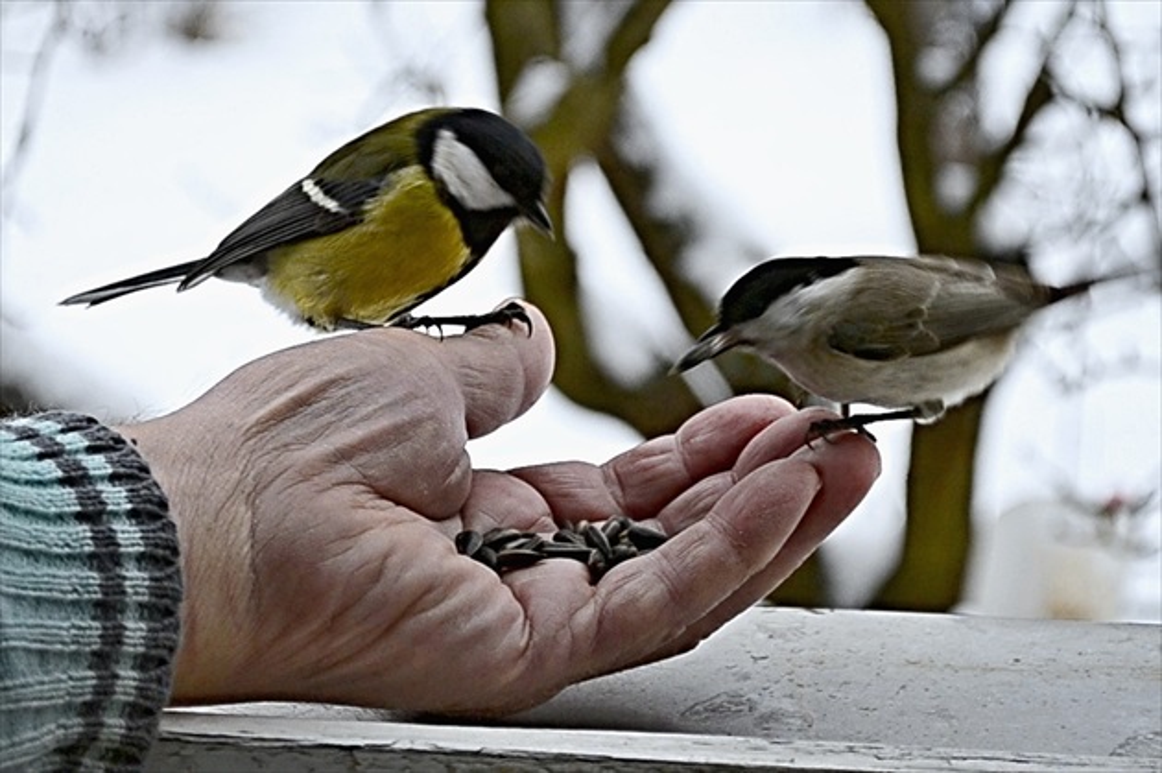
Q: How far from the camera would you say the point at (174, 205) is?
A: 106.0 centimeters
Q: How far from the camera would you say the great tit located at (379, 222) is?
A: 78.5 centimeters
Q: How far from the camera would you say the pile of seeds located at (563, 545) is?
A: 64.6 centimeters
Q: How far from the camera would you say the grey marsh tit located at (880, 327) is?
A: 70.0 centimeters
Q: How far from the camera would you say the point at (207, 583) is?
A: 57.0 centimeters
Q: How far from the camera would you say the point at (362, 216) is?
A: 79.0 centimeters
